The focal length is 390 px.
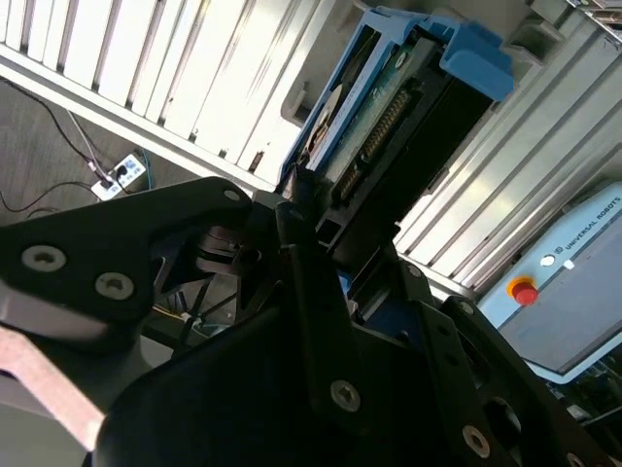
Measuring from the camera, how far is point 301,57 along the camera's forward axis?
1.358 feet

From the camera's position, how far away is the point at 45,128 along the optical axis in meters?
1.34

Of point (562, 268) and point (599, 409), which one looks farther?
point (599, 409)

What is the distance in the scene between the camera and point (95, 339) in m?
0.06

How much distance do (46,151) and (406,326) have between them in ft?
5.39

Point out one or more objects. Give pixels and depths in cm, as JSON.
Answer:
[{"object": "disk", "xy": [388, 107], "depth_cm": 11.7}]

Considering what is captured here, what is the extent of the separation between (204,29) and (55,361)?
421 mm

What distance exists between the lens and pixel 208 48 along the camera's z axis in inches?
16.27

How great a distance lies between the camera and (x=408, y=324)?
0.336ft

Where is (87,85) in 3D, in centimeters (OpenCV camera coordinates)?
(-25.3, -16.8, 43.7)

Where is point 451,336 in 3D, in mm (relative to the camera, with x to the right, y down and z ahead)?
(35, 26, 95)

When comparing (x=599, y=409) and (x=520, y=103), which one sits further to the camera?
(x=599, y=409)

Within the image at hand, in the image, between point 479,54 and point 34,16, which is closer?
point 479,54

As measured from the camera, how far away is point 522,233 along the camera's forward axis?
0.51 m

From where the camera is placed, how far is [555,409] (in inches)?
3.55

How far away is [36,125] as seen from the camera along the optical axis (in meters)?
1.34

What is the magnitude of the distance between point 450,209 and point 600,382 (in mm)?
1823

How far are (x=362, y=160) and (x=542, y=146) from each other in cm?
42.7
